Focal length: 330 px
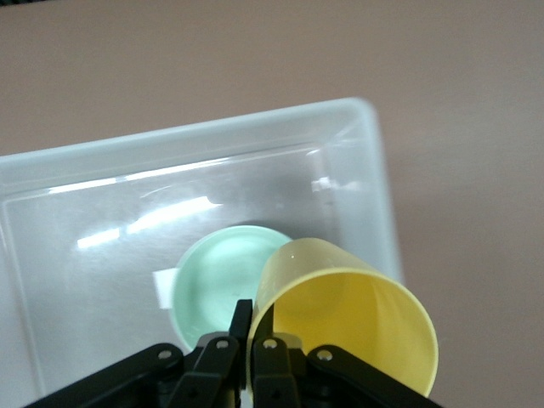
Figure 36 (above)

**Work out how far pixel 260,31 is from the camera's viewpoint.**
About 30.8 cm

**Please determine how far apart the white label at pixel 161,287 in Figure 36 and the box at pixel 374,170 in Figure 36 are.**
About 21.7 cm

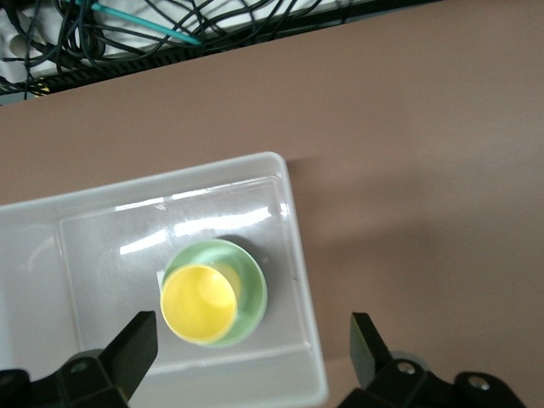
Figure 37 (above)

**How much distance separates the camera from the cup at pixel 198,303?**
About 35.9 cm

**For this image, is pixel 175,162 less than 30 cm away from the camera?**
No

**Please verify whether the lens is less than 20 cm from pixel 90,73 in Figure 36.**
No

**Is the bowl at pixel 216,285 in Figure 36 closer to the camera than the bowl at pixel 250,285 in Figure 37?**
Yes

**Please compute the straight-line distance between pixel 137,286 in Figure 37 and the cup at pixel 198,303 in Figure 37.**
About 11.1 cm

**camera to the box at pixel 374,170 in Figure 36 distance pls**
About 21.9 cm

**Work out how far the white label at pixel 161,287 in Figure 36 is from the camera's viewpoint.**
About 30.7 cm

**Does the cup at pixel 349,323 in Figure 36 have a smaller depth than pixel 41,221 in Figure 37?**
Yes

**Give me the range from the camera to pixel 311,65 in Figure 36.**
About 31.2 cm

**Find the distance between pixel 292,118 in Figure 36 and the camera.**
About 22.1 cm

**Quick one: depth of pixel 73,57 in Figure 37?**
About 43.6 cm

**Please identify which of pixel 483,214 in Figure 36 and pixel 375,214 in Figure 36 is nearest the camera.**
Pixel 375,214 in Figure 36

